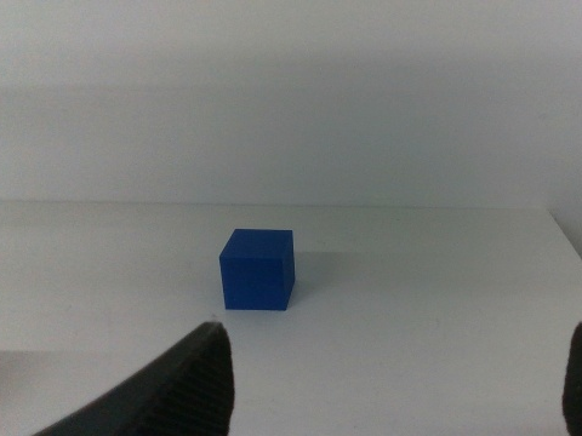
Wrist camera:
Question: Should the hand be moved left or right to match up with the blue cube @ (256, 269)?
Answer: left

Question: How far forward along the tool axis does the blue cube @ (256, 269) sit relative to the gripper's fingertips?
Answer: 29.6 centimeters

